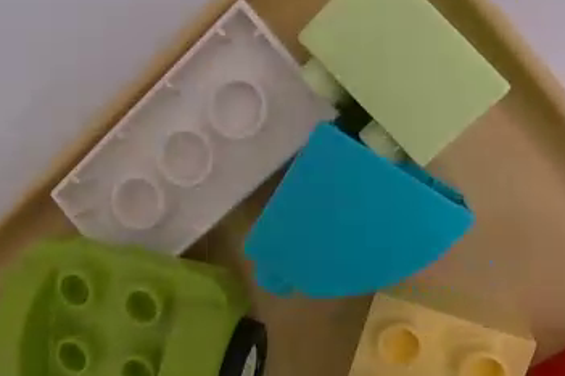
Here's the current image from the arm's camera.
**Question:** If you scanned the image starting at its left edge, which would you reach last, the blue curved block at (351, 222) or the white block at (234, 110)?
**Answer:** the blue curved block

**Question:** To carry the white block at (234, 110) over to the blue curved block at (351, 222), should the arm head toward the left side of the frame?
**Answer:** no

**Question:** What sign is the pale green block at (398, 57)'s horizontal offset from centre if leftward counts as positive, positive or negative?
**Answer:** negative

